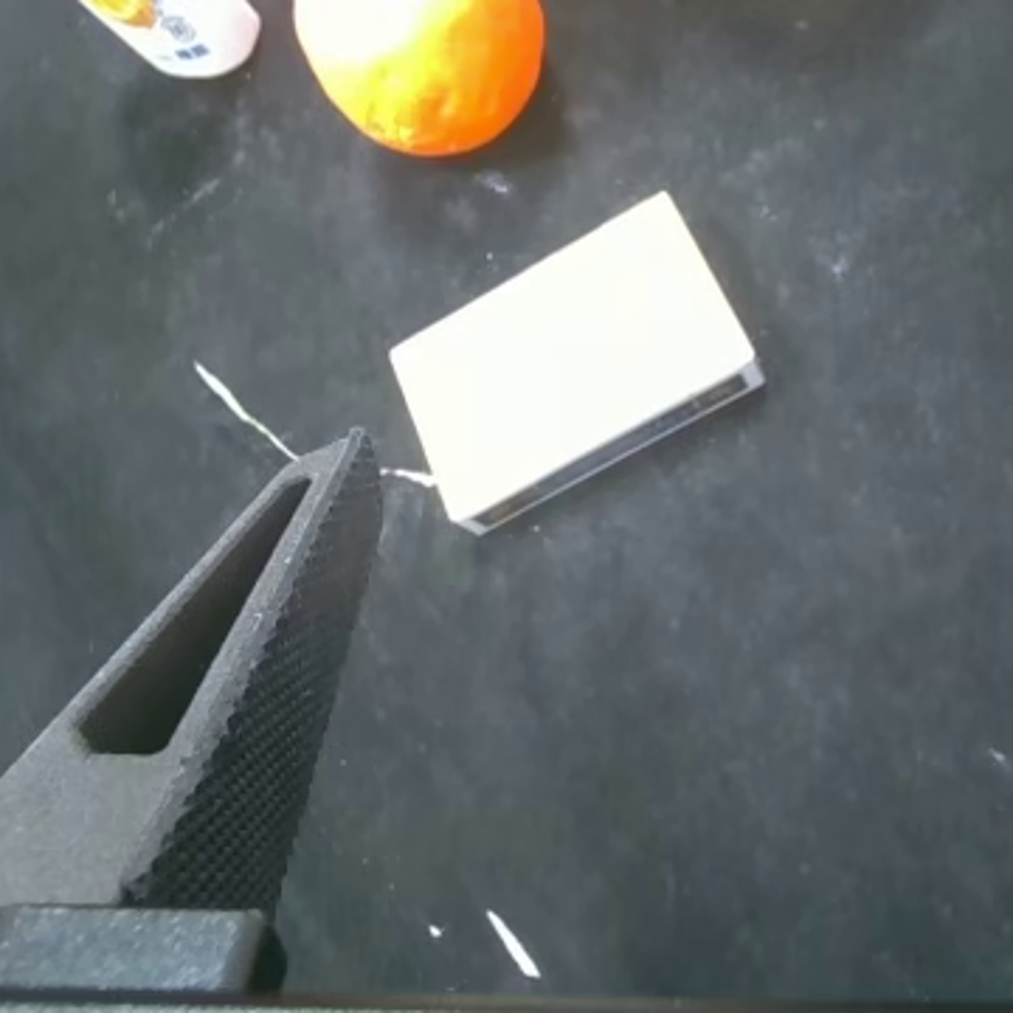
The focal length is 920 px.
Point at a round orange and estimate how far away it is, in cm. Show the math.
Location: (426, 66)
Edges: (319, 77), (538, 77)
Size in the image = 538 - 319 = 219 px
Real size: about 6.7 cm
Depth = focal length * real size / size in the image = 920 * 6.7 / 219 = 28.1 cm
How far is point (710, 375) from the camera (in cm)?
24.8
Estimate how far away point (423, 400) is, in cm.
27.4
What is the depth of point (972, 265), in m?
0.25
